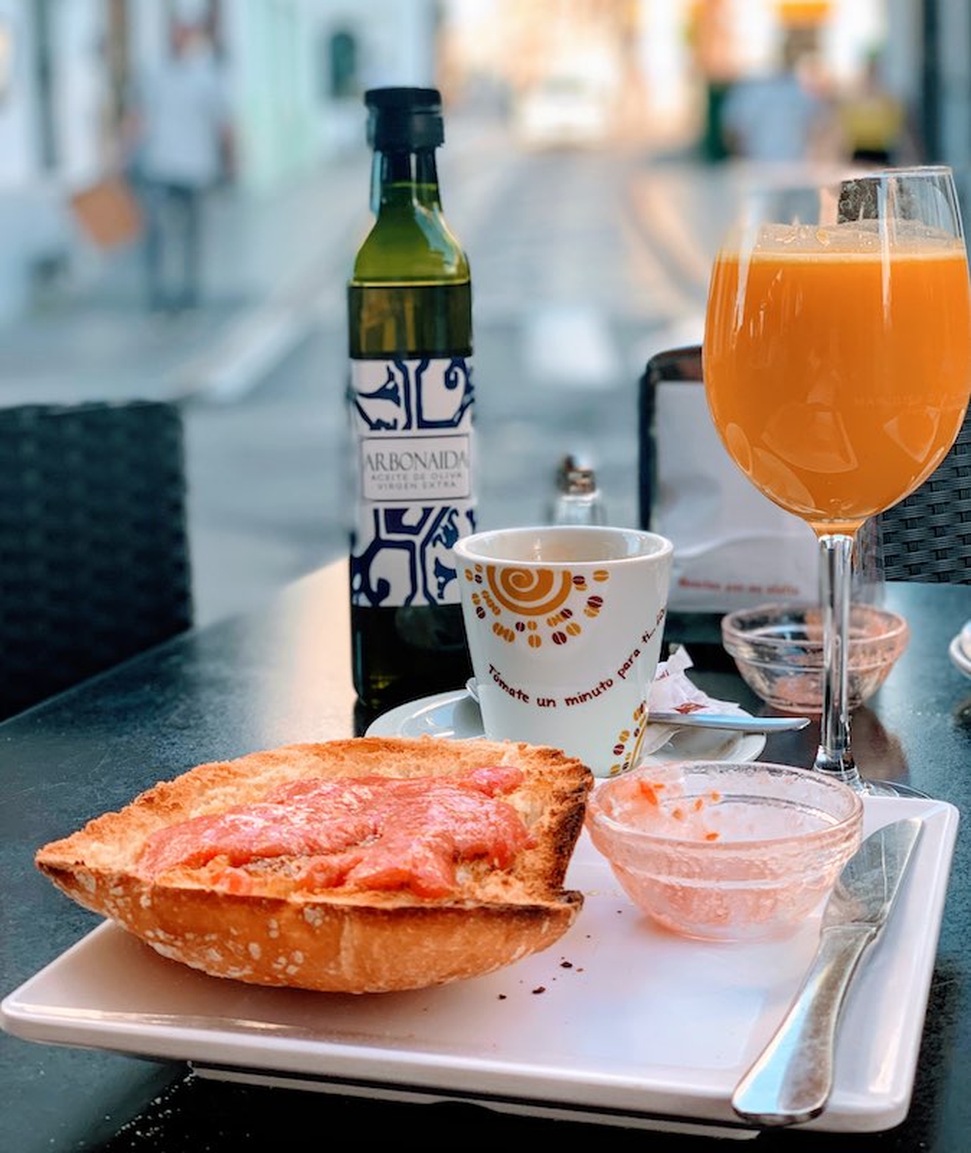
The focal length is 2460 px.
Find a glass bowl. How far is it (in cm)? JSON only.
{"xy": [726, 845], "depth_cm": 71.9}
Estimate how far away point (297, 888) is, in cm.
69.1
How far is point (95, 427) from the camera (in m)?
1.38
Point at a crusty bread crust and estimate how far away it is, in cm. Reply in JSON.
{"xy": [334, 914], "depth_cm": 67.2}
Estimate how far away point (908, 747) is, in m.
0.93
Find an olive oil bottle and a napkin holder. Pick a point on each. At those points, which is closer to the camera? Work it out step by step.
Olive oil bottle: at (408, 417), depth ≈ 95.4 cm
Napkin holder: at (710, 513), depth ≈ 111.3 cm
Comparison: 95.4 < 111.3
Answer: olive oil bottle
